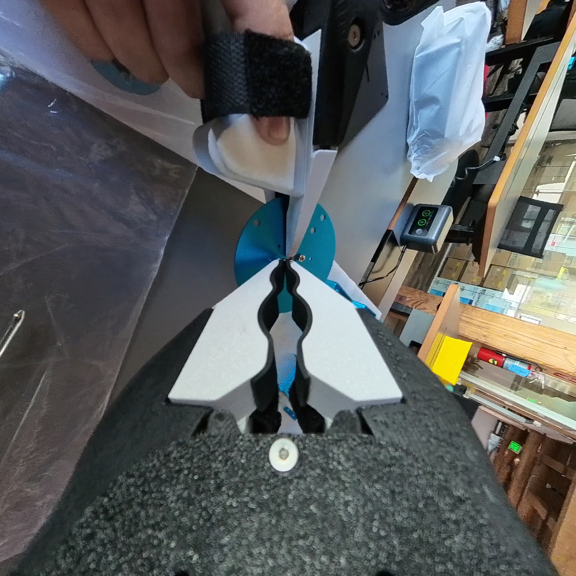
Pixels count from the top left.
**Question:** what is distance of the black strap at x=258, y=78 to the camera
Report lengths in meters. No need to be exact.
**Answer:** Its depth is about 0.08 m.

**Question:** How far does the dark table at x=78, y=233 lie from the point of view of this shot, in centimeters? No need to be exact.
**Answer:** Somewhere near 13 cm.

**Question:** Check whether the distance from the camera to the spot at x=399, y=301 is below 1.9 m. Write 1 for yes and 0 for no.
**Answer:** 0

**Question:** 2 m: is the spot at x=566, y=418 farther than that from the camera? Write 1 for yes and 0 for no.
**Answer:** 1

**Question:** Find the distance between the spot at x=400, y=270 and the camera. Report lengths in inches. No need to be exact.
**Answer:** Estimated at 19 in.

